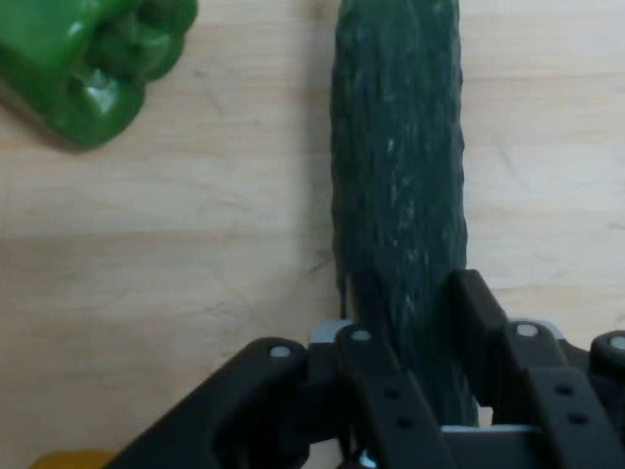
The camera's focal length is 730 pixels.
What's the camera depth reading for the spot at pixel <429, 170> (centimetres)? 19.2
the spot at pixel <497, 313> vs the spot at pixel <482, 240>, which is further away spot at pixel <482, 240>
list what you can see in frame A cucumber, a green pepper, part of a yellow-orange object, the black gripper and a wooden surface.
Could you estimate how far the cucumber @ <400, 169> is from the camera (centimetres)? 19.0
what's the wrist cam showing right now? A black robot gripper has its fingers around a dark green cucumber on a light wooden surface, with part of a green pepper at the upper left and a bit of something yellow-orange at the bottom left.
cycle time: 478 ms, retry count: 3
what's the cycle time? 478 ms
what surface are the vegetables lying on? a light wooden surface
